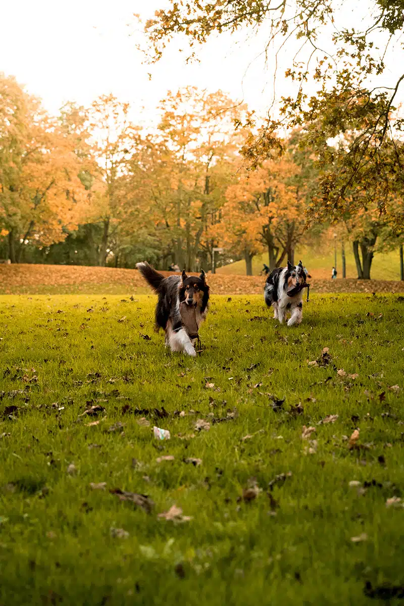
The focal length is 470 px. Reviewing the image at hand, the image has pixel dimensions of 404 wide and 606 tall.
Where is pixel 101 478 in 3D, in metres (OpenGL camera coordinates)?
(-0.84, -1.48, -3.92)

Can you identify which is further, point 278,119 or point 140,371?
point 278,119

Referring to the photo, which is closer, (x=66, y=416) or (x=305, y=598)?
(x=305, y=598)

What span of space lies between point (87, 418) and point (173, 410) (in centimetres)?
106

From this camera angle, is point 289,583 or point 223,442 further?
point 223,442

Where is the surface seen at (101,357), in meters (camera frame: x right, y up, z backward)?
(-1.98, -1.07, -9.20)

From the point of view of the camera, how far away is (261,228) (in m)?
39.7

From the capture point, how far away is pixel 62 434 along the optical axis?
16.7 feet

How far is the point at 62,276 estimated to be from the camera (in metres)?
36.1

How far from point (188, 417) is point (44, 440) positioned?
5.38 feet

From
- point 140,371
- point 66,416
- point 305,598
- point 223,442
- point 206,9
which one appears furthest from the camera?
point 206,9

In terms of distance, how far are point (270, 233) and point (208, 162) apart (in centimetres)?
940

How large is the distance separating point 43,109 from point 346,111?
35.0 meters

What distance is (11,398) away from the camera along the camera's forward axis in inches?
261

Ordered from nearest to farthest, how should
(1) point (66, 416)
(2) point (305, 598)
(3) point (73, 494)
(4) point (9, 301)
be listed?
(2) point (305, 598) → (3) point (73, 494) → (1) point (66, 416) → (4) point (9, 301)

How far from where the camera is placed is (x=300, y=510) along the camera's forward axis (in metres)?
3.31

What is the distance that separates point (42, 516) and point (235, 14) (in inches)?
461

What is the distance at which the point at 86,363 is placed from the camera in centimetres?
853

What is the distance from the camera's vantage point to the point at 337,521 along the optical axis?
3.13m

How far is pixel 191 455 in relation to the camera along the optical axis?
4.42 meters

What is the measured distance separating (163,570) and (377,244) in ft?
106

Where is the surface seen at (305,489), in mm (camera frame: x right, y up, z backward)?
(809, -1451, -3635)

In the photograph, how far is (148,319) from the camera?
14016mm
